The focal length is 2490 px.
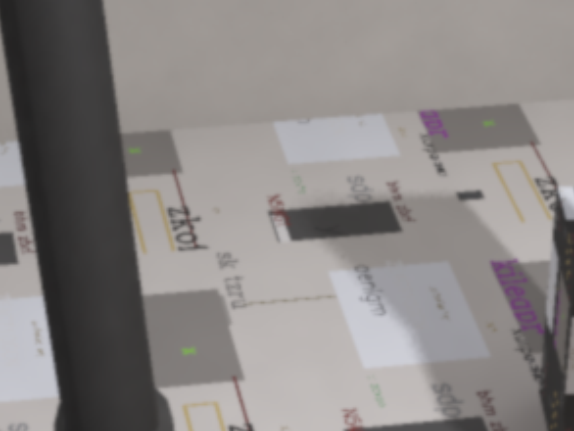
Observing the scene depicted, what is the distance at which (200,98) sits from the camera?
6.676ft

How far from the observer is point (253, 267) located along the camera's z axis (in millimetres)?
1863

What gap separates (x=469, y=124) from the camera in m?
2.06

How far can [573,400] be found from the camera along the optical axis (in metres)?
1.61

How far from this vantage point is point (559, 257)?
1630mm
